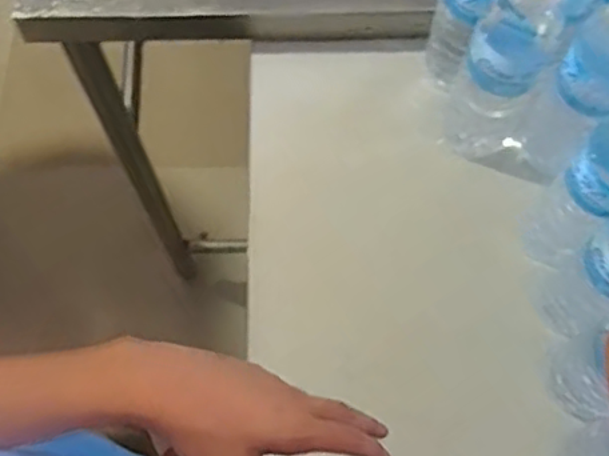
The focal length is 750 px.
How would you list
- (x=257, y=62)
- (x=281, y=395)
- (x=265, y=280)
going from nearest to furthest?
(x=281, y=395), (x=265, y=280), (x=257, y=62)

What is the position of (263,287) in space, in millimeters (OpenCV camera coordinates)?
(-35, 51, 657)

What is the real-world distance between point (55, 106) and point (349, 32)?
129.0 cm

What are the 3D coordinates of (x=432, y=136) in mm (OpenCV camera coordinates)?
(119, -86, 700)

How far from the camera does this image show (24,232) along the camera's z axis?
5.513 ft

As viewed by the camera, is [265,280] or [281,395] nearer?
[281,395]

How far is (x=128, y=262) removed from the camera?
65.39 inches

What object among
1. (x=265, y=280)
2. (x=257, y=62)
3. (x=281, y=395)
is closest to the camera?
(x=281, y=395)

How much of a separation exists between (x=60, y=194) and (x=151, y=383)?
135.1 centimetres

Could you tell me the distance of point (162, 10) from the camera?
0.698 metres

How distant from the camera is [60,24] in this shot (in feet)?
2.302

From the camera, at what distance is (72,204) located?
5.469ft

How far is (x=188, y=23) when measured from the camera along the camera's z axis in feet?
2.312

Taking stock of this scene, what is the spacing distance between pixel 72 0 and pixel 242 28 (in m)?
0.158

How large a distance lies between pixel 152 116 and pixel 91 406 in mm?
1231

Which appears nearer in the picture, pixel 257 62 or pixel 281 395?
pixel 281 395

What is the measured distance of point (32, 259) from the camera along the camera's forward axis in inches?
66.24

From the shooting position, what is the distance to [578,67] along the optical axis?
1.825 ft

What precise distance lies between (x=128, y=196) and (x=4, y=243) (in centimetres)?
30.4

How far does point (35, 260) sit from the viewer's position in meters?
1.681

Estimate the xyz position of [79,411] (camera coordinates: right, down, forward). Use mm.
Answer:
(-119, 97, 401)

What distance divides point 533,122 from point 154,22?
36.1cm
